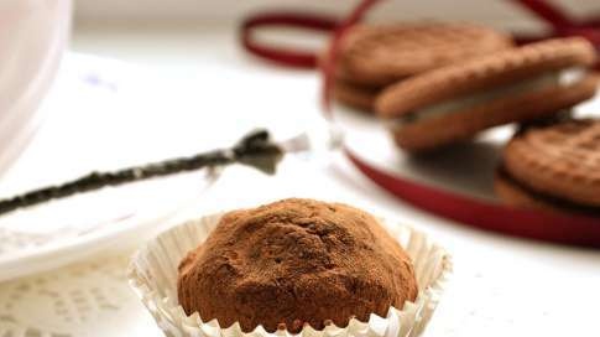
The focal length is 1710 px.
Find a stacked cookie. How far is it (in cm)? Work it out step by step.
Position in the image: (403, 55)
Endpoints: (335, 73), (507, 35)
Span in the image = √((507 - 335)² + (73 - 35)²) = 176 px
Physical span ≈ 4.2 cm
Depth = focal length × physical span / span in the image = 1710 × 4.2 / 176 = 40.8 cm
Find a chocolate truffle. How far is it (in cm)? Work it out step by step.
Position in the image: (296, 268)
Endpoints: (180, 273), (410, 263)
Span in the image = √((410 - 180)² + (273 - 263)²) = 230 px
Physical span ≈ 3.5 cm
Depth = focal length × physical span / span in the image = 1710 × 3.5 / 230 = 26.0 cm
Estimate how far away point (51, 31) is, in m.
0.29
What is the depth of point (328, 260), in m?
0.26
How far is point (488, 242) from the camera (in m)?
0.32
